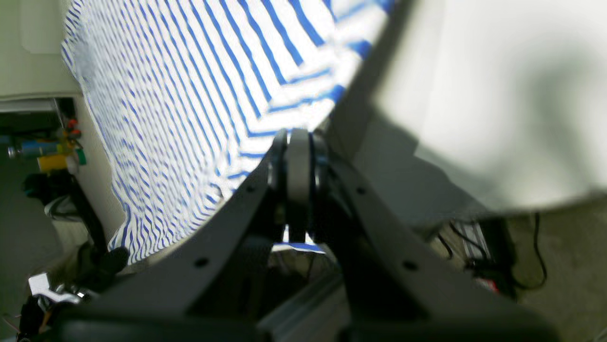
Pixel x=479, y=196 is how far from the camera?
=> Roughly 120 millimeters.
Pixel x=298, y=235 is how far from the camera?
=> Roughly 95 millimeters.
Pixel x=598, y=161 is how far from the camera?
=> Roughly 93 millimeters.
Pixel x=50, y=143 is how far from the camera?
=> Roughly 883 millimeters.
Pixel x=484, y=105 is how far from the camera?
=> Roughly 111 millimeters.
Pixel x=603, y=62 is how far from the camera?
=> Roughly 87 millimeters.
